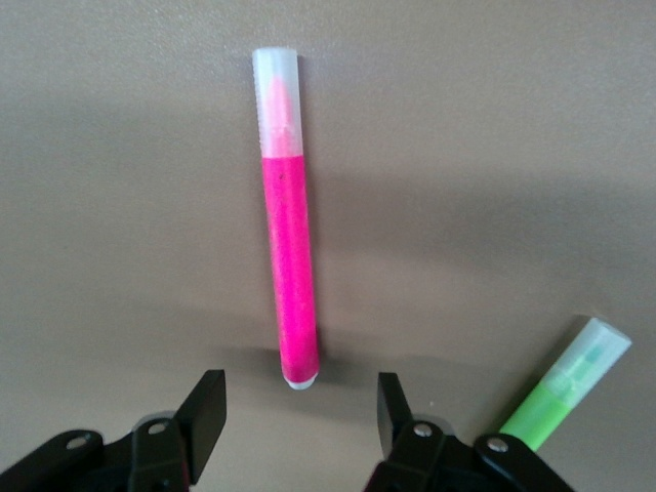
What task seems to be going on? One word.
Grasping
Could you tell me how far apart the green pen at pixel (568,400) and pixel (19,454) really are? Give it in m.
0.271 metres
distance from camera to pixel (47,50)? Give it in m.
0.146 metres
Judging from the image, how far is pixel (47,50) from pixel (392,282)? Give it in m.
0.158 metres
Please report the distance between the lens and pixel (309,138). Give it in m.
0.147 metres
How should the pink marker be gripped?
Gently, across the middle of its barrel.
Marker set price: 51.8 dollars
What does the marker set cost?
The marker set costs 51.8 dollars.
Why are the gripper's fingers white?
The gripper's fingers are actually black, not white.
